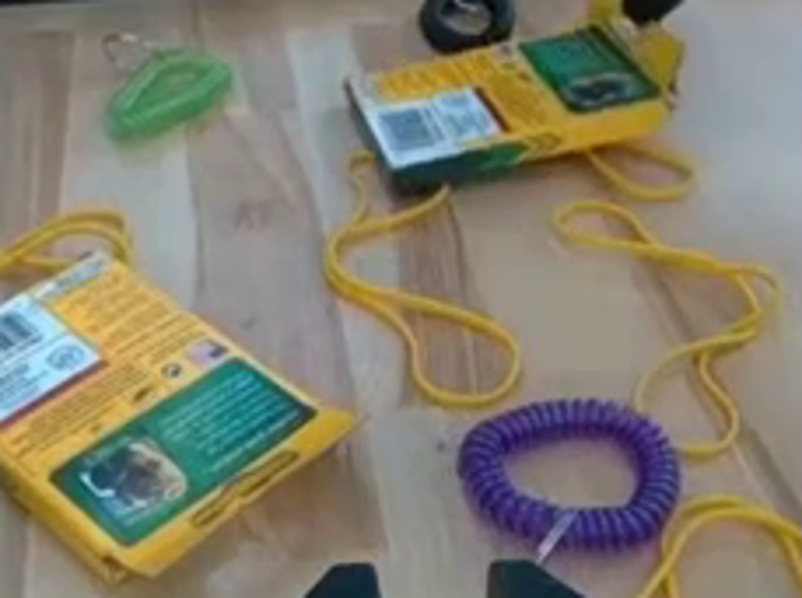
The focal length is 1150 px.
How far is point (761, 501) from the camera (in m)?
0.286
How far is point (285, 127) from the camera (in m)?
0.421
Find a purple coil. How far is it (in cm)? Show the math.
Pixel: (625, 526)
Opposite edges: (460, 473), (681, 473)
Apparent span = 681 − 460 = 221 px
True span ≈ 5.5 cm
Distance from the camera = focal length × true span ÷ apparent span = 1150 × 5.5 ÷ 221 = 28.6 cm
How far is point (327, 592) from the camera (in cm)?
9.7
